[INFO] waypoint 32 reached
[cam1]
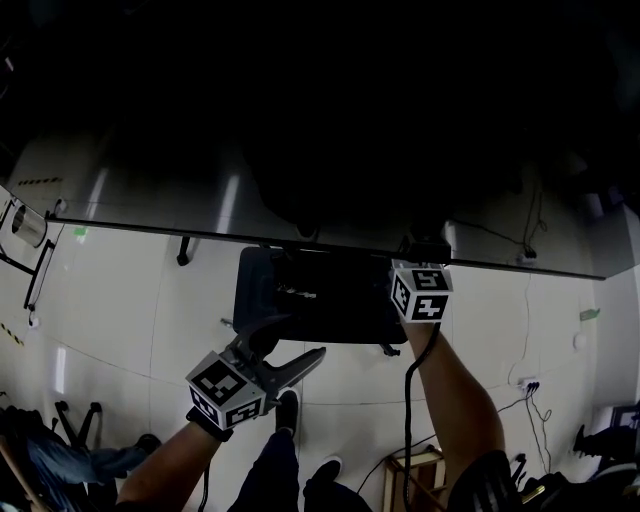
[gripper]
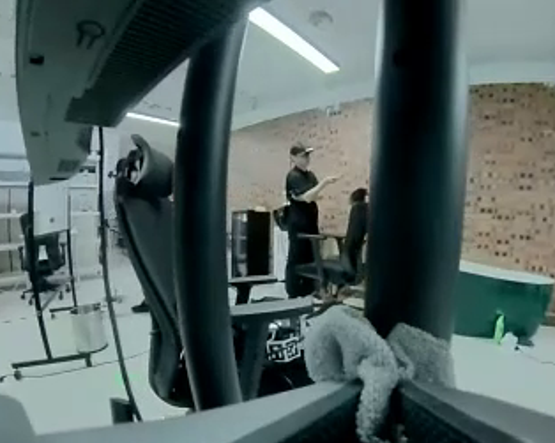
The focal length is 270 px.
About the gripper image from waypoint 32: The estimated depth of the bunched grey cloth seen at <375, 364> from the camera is 8.9 centimetres.
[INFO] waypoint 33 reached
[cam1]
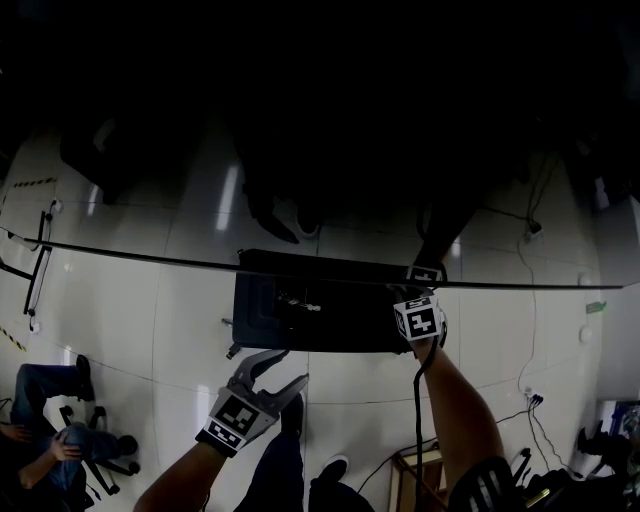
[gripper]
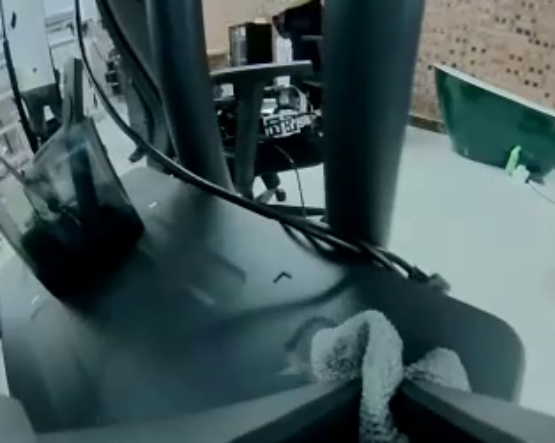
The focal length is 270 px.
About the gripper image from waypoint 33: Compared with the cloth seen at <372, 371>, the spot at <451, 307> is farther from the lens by 3.5 centimetres.
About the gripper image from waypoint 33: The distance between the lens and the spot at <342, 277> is 15.8 centimetres.
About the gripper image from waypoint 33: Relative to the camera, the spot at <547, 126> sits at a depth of 119.5 centimetres.
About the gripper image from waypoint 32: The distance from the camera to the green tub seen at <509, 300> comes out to 142.7 centimetres.
